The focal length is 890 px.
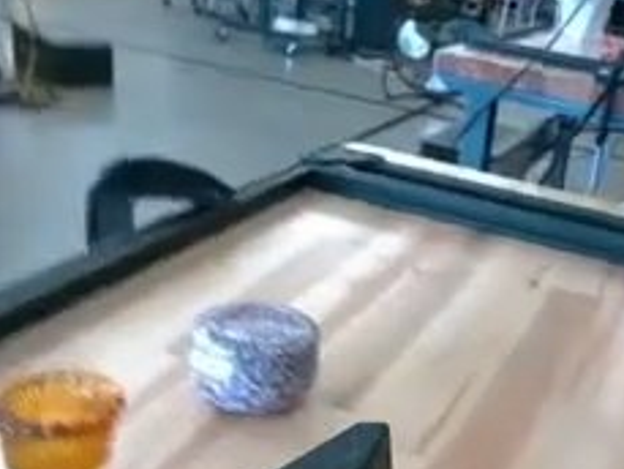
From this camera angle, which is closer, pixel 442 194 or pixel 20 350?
pixel 20 350

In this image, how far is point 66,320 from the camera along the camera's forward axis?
1.784 feet

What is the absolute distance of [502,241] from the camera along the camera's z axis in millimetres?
743

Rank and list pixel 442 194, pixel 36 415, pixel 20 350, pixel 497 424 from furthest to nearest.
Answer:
1. pixel 442 194
2. pixel 20 350
3. pixel 497 424
4. pixel 36 415

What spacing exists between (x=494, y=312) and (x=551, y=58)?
1.404 metres

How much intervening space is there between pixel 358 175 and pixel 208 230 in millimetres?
186

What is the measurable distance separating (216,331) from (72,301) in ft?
0.448

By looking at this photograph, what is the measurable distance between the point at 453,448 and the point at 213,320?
137 millimetres

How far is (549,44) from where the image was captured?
1.993 meters

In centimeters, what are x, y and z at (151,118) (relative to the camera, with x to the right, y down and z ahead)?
(-66.8, -49.6, 421.4)

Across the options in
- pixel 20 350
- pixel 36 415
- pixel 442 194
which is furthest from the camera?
pixel 442 194

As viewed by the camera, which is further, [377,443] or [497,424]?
[497,424]

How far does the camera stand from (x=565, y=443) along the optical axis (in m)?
0.445

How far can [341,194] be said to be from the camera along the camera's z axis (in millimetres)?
815

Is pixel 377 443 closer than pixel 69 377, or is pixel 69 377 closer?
pixel 377 443

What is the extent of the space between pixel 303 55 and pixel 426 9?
2.675 feet

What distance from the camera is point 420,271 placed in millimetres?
659

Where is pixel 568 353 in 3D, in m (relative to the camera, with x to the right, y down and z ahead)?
(0.164, 0.075, 0.549)

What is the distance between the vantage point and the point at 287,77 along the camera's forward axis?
5.039m

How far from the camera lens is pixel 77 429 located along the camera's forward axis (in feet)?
0.924

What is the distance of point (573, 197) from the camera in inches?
34.50

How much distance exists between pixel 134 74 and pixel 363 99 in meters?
1.138

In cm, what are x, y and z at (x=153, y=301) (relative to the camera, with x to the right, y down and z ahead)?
(-9.3, 4.2, 57.8)
